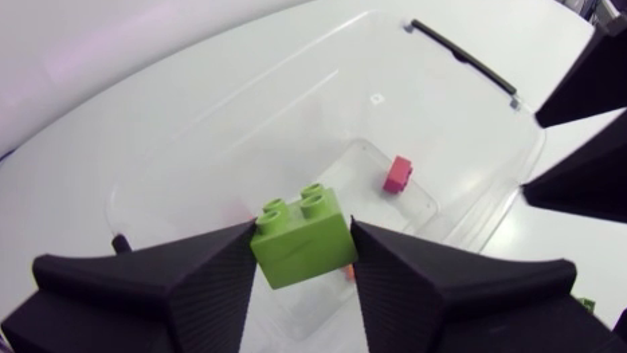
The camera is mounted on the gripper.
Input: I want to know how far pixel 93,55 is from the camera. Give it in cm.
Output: Approx. 39.0 cm.
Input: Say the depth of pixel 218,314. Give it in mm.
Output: Approx. 64 mm.
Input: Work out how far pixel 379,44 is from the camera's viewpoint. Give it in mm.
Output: Approx. 271 mm.
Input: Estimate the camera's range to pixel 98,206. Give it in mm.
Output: Approx. 356 mm.
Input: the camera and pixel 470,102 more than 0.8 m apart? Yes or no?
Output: No.
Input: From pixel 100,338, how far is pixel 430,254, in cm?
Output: Approx. 6.7 cm.
